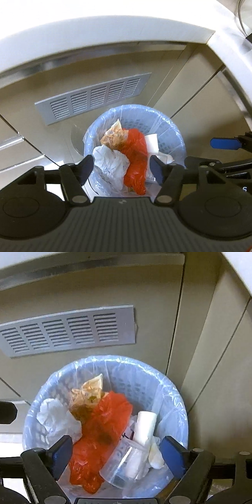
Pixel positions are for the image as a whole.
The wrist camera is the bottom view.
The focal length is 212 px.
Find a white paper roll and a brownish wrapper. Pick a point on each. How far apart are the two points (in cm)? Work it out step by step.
White paper roll: at (144, 425), depth: about 33.3 cm
Brownish wrapper: at (88, 394), depth: about 34.9 cm
Offset across the image: about 10.2 cm
Depth offset = 34.9 - 33.3 = 1.6 cm
Distance = sqrt(offset across the image^2 + depth offset^2) = sqrt(10.2^2 + 1.6^2) = 10.3 cm
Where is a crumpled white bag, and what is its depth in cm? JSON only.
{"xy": [58, 416], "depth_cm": 32.2}
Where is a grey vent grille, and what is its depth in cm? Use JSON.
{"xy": [63, 331], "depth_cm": 30.1}
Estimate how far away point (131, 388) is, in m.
0.376
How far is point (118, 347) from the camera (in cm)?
34.4
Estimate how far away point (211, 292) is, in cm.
23.3
